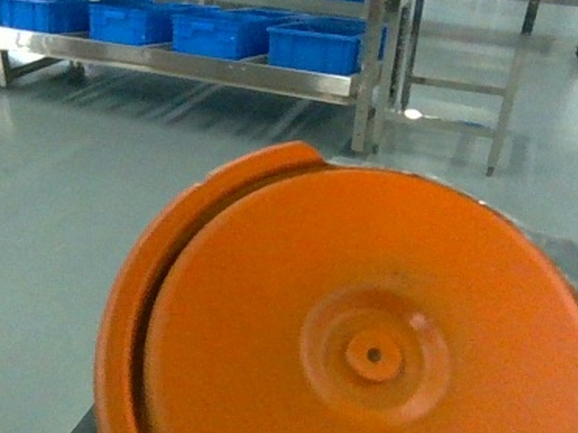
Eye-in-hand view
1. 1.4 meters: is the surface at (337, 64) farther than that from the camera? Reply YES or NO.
YES.
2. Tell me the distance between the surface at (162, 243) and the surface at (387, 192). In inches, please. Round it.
1 inch.
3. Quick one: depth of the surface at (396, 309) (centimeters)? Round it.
8 centimeters.
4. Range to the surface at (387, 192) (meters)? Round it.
0.08 meters.
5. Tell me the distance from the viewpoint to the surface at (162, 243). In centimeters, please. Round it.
7 centimeters.
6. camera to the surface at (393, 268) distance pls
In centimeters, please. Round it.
8 centimeters.
